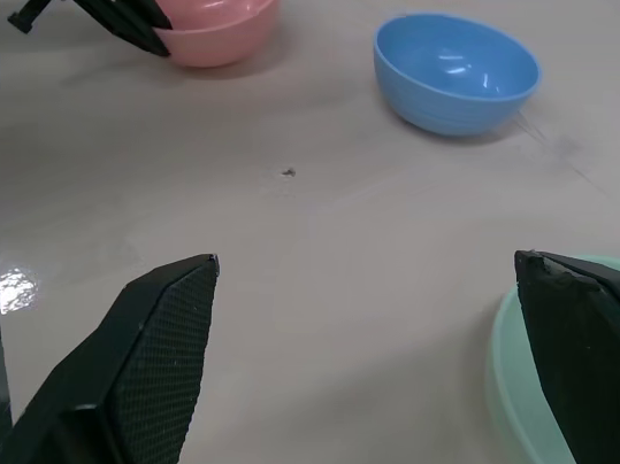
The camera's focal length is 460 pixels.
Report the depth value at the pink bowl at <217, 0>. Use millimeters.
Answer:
418 millimeters
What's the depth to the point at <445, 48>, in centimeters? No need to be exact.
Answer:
39 centimeters
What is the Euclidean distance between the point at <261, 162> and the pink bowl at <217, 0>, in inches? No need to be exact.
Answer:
8 inches
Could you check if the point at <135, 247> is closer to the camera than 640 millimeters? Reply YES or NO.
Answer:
YES
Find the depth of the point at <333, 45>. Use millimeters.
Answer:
425 millimeters
